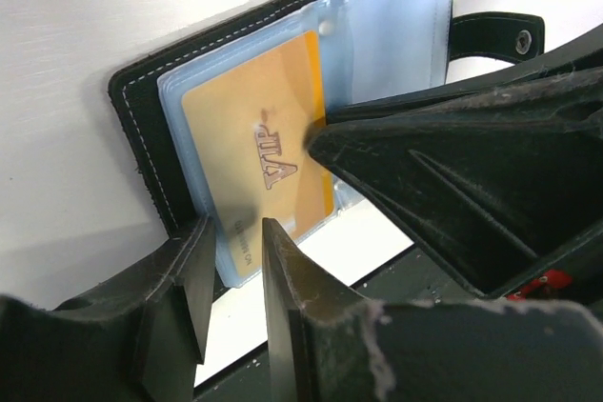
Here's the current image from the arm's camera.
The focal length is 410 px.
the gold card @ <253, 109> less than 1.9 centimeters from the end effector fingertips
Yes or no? No
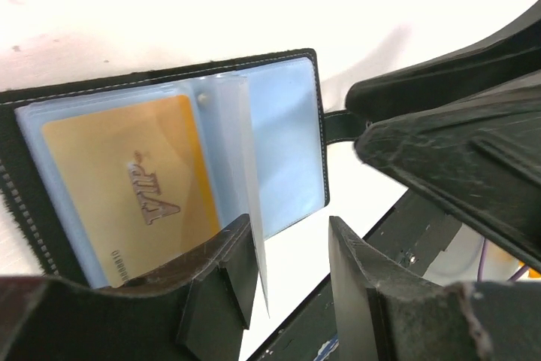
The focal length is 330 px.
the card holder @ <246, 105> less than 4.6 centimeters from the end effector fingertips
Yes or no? No
